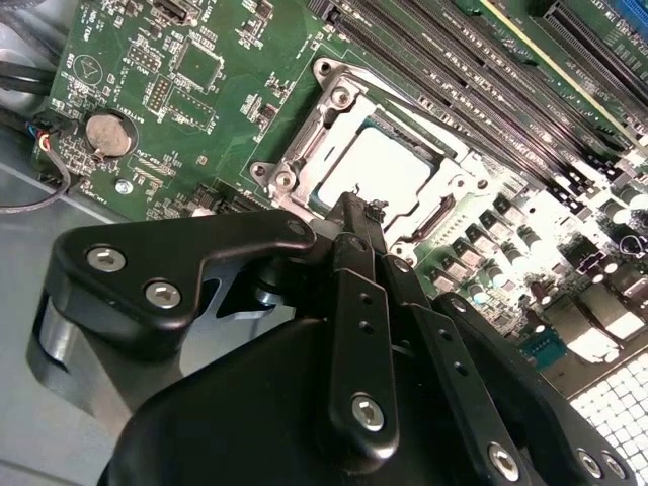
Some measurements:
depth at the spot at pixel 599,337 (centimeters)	20.9
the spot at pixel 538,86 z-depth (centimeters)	16.9
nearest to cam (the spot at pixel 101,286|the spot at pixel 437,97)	spot at pixel 101,286
